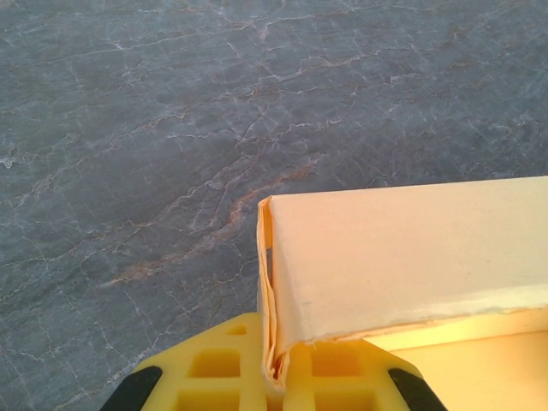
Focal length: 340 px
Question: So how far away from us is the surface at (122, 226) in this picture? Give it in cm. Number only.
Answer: 22.8

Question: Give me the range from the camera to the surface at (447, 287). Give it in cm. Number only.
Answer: 6.2

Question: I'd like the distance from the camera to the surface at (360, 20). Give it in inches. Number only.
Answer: 14.7

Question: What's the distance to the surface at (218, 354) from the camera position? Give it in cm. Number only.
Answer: 7.1

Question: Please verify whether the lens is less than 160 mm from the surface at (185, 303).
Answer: No.

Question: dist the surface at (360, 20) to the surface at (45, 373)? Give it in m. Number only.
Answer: 0.421

